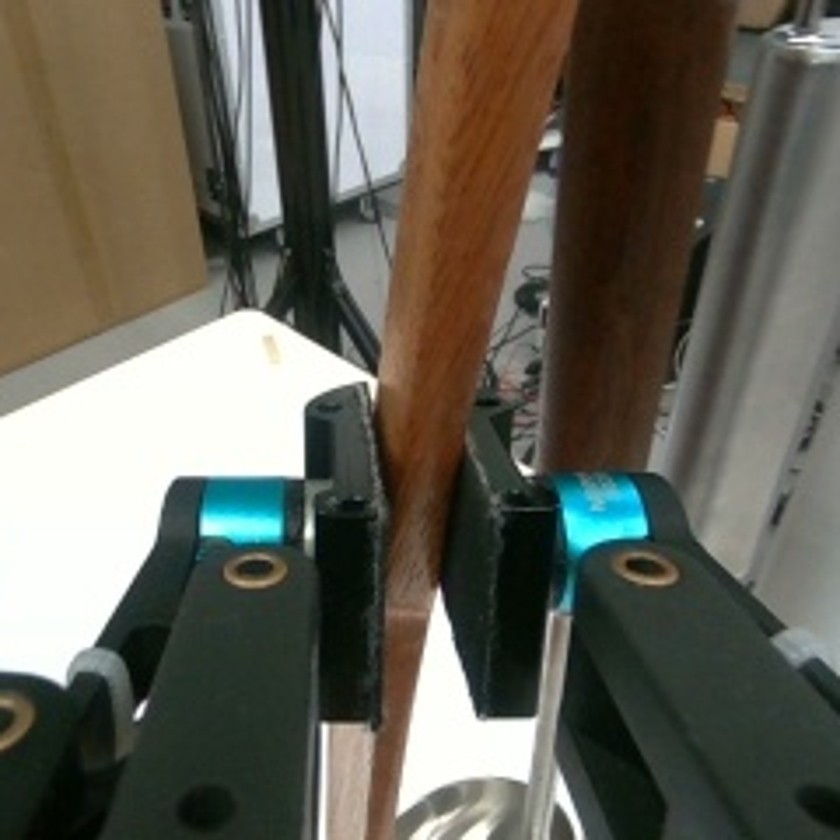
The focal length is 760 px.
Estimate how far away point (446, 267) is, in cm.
7.6
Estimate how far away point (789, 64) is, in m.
0.10
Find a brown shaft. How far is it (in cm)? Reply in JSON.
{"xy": [649, 57], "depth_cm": 8.3}
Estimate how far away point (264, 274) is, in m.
2.45
